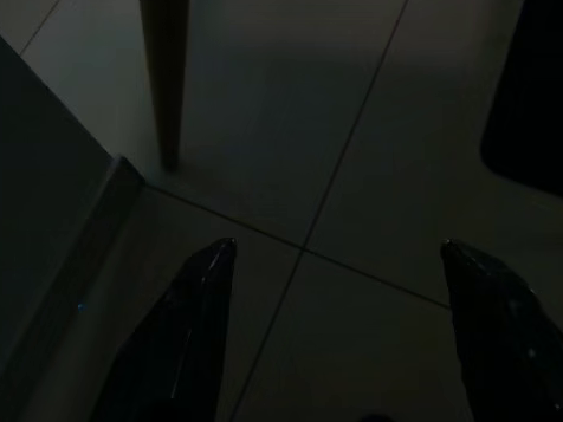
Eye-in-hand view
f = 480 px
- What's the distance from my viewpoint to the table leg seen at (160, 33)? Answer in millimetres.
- 501 mm
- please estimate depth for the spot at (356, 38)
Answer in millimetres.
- 830 mm
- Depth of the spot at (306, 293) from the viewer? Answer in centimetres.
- 70.3 cm
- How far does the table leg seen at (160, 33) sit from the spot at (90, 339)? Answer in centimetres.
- 44.9 cm
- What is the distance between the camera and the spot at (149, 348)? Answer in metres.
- 0.076 m
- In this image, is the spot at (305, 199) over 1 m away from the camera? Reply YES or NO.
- NO
